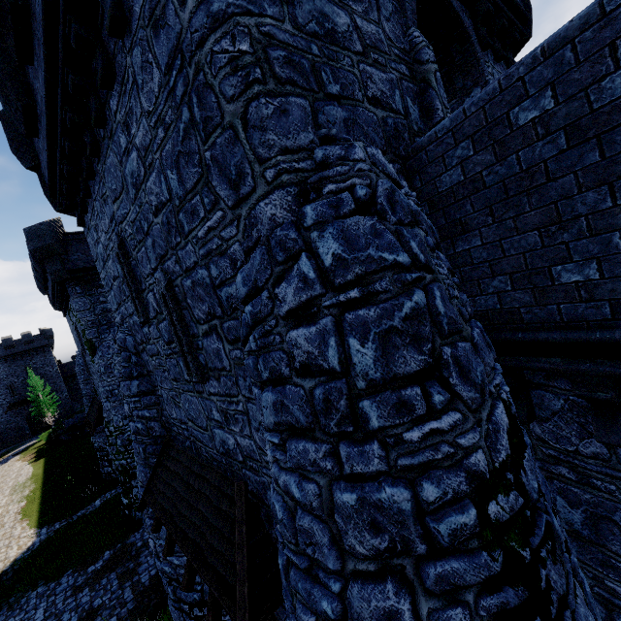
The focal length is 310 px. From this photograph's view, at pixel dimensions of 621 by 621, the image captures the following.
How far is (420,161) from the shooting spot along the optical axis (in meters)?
3.86

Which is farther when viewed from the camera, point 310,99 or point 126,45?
point 126,45

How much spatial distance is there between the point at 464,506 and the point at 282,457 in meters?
1.66

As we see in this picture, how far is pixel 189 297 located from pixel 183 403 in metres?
3.05

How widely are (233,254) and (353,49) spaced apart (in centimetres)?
281

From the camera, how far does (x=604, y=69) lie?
2.29 m

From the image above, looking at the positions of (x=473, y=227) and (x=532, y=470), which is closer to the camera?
(x=532, y=470)

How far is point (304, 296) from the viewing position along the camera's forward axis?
2615 millimetres

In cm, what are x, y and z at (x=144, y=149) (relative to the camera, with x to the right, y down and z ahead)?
(-252, -243, 470)

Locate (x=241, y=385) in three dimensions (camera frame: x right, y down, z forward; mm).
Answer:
(-993, 1077, 4445)

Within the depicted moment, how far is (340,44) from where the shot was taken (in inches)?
138

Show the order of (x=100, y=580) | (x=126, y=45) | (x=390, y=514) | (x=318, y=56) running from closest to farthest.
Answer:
(x=390, y=514) → (x=318, y=56) → (x=126, y=45) → (x=100, y=580)

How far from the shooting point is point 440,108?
4.54 meters

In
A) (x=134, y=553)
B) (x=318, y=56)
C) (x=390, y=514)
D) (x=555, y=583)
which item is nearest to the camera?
(x=390, y=514)

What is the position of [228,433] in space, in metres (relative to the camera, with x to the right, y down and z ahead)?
(-1.41, 2.11, 5.33)

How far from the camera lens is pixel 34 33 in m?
5.65

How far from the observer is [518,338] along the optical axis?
338 centimetres

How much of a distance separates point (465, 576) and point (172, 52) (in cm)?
567

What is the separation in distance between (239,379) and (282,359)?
184cm

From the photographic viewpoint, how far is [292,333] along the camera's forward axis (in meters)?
2.69

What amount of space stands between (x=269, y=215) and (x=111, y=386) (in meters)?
19.0

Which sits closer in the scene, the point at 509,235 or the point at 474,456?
the point at 474,456

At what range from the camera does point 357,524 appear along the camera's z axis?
8.32 ft
